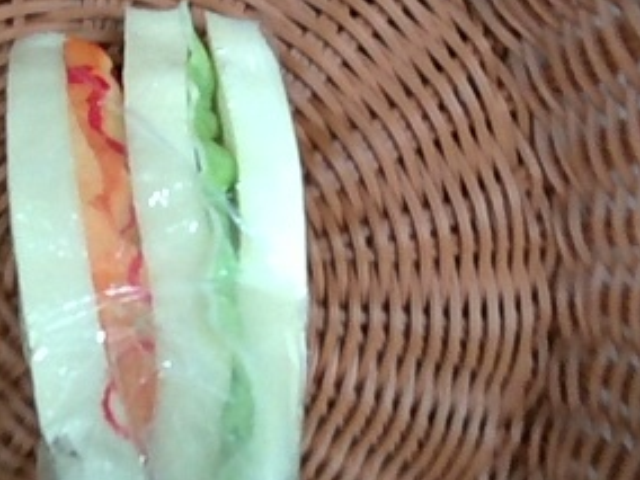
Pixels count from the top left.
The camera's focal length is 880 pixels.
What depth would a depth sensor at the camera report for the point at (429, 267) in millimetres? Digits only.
210

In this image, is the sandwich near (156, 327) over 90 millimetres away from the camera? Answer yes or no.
Yes.

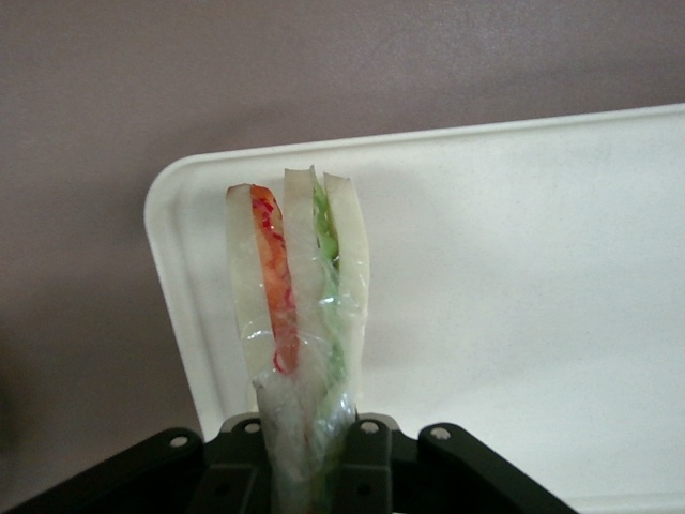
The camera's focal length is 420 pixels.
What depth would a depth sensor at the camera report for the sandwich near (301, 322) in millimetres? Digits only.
143

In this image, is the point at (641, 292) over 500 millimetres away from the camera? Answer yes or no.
No.

